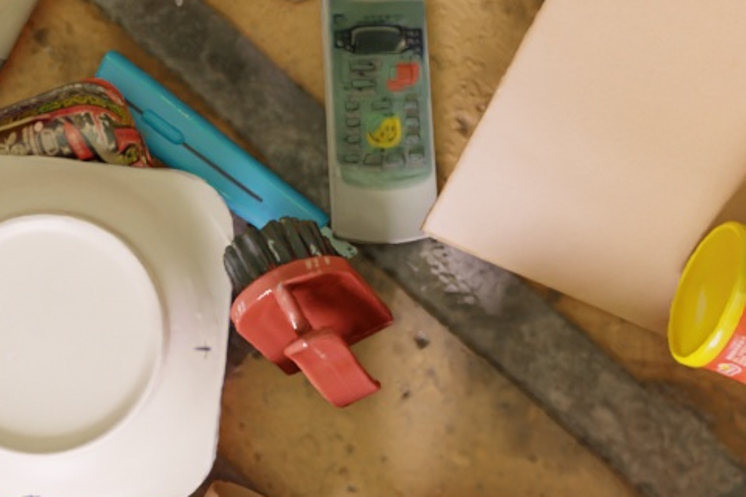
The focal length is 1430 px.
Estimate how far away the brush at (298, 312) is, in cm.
67.4
